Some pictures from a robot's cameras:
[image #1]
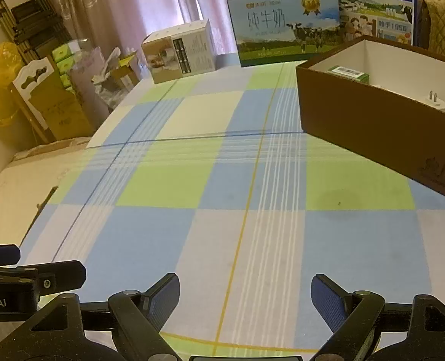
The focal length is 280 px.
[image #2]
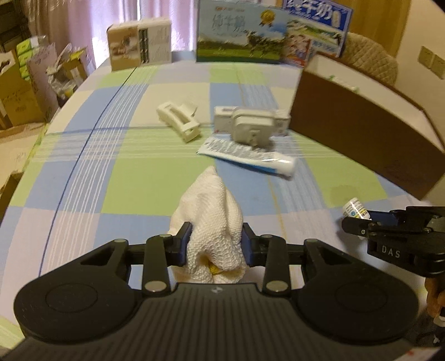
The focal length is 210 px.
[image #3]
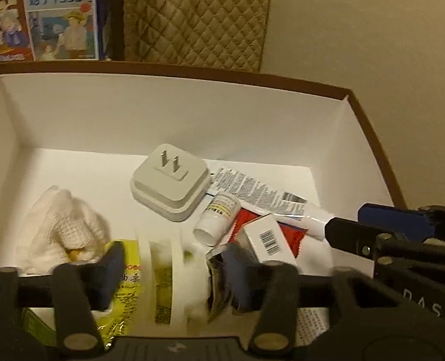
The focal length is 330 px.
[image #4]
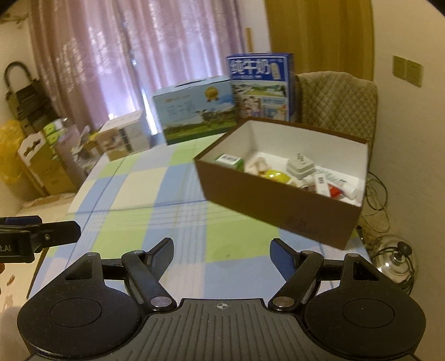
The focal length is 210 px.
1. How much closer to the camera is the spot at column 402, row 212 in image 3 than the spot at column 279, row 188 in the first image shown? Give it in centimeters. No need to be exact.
20 centimetres.
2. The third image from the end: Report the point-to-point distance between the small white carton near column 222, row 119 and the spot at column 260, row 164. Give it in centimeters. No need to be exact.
About 10 centimetres.
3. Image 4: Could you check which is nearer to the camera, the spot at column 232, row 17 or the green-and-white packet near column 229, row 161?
The green-and-white packet near column 229, row 161.
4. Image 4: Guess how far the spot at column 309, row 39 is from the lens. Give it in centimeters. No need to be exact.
About 60 centimetres.
